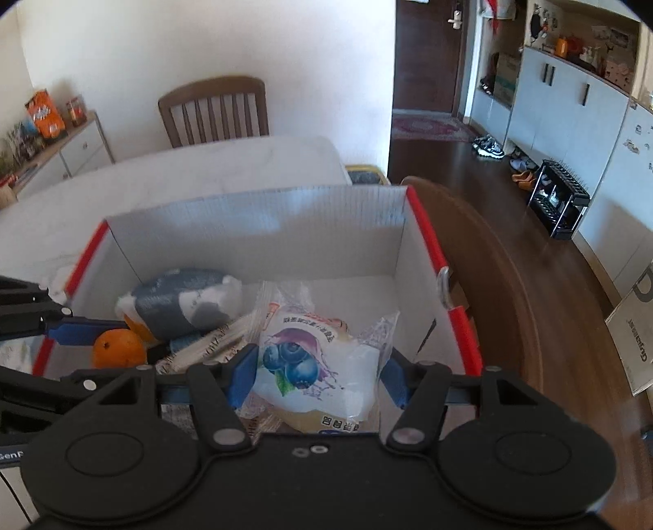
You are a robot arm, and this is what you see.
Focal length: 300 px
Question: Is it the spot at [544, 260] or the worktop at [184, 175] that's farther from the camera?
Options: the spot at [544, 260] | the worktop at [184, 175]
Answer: the spot at [544, 260]

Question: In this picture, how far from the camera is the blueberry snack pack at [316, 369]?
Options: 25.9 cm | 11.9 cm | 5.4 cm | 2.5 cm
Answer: 11.9 cm

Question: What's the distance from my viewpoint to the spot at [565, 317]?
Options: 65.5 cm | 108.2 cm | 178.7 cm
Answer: 108.2 cm

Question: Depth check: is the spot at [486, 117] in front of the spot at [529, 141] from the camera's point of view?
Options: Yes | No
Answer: No

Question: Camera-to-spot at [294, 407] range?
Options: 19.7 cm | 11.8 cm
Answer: 11.8 cm

